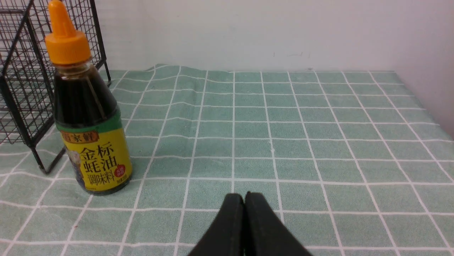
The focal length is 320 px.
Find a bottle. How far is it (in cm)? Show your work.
Location: (89, 125)
Edges: (51, 23), (115, 191)
Apparent span = √((115 − 51)² + (191 − 23)²) = 180 px
Real span ≈ 16.8 cm
Distance = focal length × real span ÷ apparent span = 320 × 16.8 ÷ 180 = 29.9 cm
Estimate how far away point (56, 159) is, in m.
0.378
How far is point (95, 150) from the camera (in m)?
0.300
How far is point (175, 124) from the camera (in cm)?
44.2
